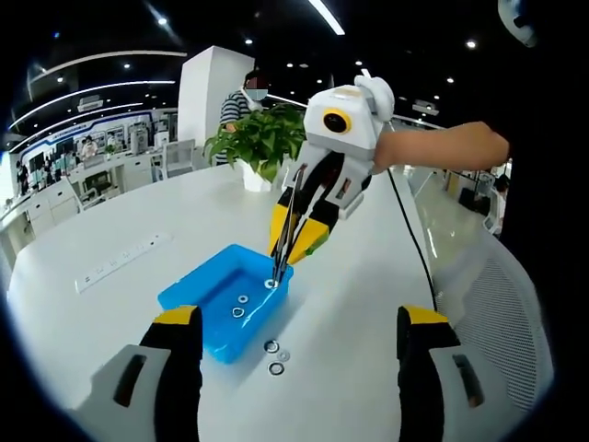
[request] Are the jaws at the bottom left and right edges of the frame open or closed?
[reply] Open, wide apart
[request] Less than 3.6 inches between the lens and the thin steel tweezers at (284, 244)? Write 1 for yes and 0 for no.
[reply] 0
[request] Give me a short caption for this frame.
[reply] A hand-held gripper works over a white table with a blue tray and small metal rings in a bright showroom-like space.
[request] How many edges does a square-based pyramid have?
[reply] Eight
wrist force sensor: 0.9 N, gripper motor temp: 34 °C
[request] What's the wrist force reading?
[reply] 0.9 N
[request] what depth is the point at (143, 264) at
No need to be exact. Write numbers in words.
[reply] twelve inches
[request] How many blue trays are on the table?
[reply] One
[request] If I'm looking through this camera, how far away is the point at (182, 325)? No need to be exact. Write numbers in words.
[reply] three inches
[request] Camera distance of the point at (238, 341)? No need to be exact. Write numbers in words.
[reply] seven inches
